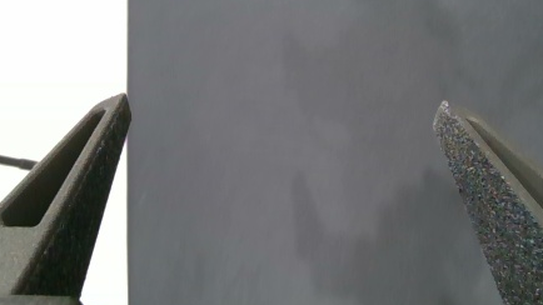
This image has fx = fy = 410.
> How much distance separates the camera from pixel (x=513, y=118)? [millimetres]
approx. 280mm
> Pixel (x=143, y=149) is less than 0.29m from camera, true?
no
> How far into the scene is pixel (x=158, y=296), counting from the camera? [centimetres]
approx. 36.1cm
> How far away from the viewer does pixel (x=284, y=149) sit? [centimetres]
approx. 33.2cm
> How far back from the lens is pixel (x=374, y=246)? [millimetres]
approx. 306mm
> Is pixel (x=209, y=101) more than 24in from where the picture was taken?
no
